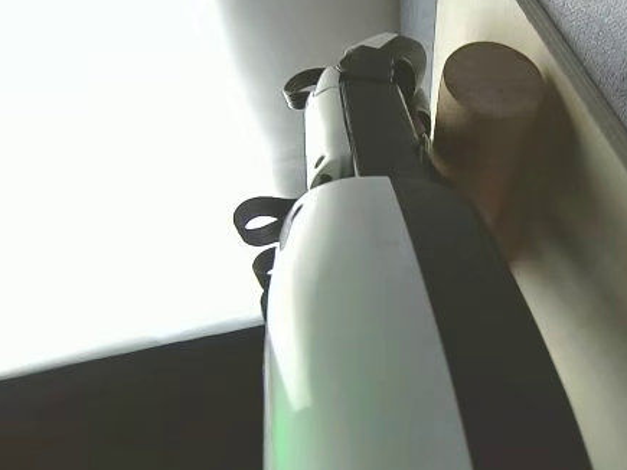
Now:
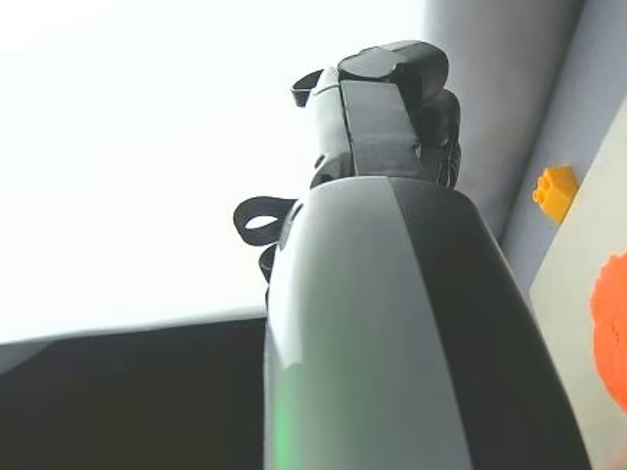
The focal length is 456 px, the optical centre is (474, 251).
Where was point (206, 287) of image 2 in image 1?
[76, 321]
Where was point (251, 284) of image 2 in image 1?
[127, 312]
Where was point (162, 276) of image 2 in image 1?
[18, 315]
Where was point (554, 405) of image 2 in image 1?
on the gripper
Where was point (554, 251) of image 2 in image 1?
hidden
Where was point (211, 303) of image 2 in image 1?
[89, 337]
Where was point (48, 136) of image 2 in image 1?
out of view
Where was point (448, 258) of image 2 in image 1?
on the gripper
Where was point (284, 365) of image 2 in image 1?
on the gripper
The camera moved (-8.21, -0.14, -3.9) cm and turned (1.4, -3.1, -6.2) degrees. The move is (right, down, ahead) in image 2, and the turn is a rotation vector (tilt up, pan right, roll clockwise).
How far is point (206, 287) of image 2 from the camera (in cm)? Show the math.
In image 1: (76, 321)
Lens distortion: too large to triangulate
Depth ≈ 49.2 cm
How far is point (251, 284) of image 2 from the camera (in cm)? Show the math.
In image 1: (127, 312)
Lens distortion: too large to triangulate
Depth ≈ 50.1 cm
